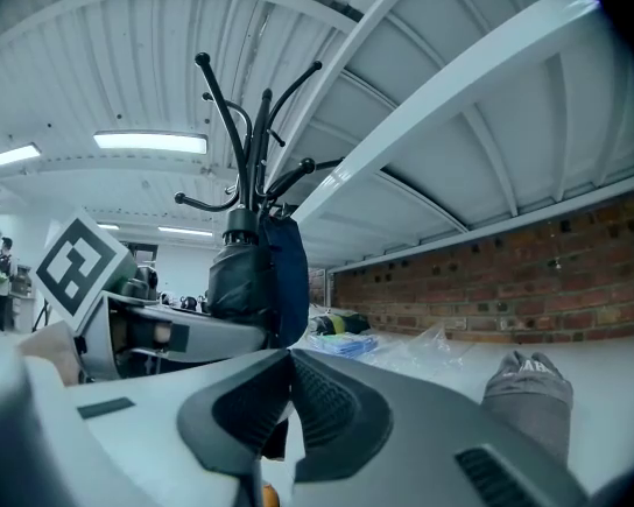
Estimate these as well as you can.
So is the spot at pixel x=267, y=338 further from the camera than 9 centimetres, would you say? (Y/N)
Y
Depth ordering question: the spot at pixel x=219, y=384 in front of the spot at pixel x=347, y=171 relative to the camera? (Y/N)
Y
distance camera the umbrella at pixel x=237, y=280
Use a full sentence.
The umbrella at pixel x=237, y=280 is at a depth of 13.7 centimetres.
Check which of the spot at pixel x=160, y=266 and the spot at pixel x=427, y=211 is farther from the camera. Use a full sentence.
Between the spot at pixel x=160, y=266 and the spot at pixel x=427, y=211, the more distant from the lens is the spot at pixel x=160, y=266.
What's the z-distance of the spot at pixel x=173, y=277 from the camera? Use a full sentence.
The photo places the spot at pixel x=173, y=277 at a depth of 370.8 centimetres.
